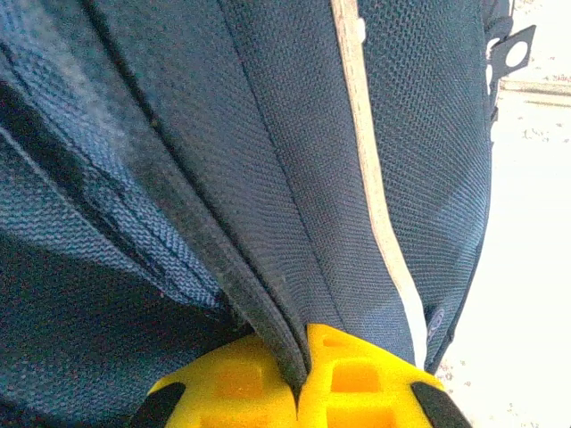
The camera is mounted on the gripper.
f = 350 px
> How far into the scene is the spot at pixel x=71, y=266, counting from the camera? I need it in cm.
6.5 cm
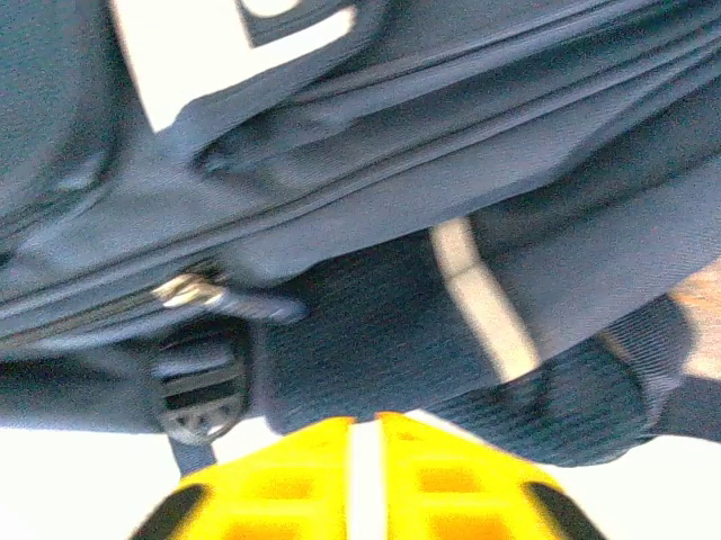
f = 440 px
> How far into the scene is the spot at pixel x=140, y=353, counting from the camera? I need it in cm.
15.3 cm
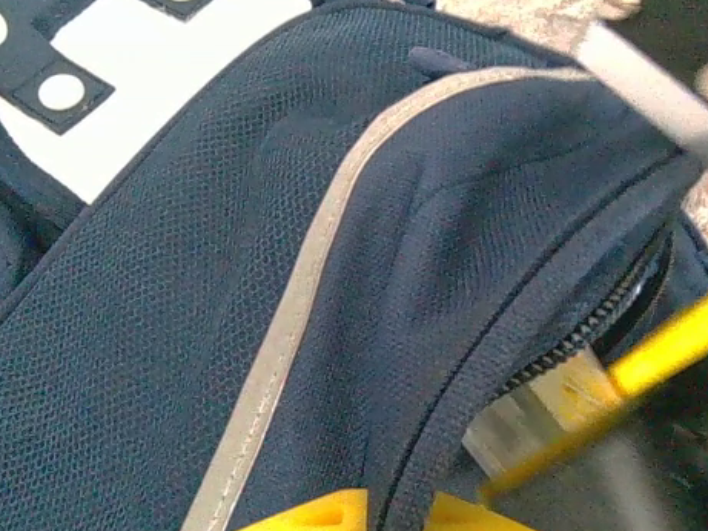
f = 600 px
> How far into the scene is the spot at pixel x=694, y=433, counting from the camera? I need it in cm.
7.5 cm
